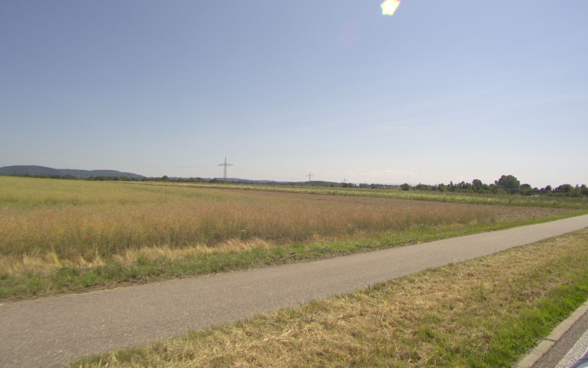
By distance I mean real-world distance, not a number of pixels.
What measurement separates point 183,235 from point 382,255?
19.3ft

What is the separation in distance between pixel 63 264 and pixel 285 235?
669 cm

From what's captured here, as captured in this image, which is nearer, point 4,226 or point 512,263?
point 4,226

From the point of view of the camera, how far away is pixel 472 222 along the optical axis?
22.2 m

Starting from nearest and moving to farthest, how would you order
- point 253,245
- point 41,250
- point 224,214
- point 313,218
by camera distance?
point 41,250
point 253,245
point 224,214
point 313,218

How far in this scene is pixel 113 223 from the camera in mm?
8524

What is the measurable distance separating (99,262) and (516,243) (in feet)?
48.0

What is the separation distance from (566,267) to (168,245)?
956cm

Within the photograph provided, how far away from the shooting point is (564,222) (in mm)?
27679

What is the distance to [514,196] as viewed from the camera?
71.4 meters

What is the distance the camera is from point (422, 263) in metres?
10.4

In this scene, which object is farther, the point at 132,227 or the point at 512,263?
the point at 512,263

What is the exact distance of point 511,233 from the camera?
18.9 metres

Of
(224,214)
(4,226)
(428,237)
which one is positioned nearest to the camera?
(4,226)

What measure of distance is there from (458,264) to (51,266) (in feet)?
29.7

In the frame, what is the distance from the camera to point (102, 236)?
8875 mm

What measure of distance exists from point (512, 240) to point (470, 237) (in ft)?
5.09

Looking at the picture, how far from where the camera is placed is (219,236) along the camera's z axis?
40.3 feet

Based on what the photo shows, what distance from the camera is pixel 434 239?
1559 cm

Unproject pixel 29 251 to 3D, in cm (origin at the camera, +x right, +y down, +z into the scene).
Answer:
(-554, 135, 746)

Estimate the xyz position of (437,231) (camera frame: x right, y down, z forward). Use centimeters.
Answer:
(638, 205, 1726)

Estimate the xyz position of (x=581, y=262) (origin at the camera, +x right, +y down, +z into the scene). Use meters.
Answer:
(6.25, 1.66, 8.66)

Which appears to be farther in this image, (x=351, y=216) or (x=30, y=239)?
(x=351, y=216)
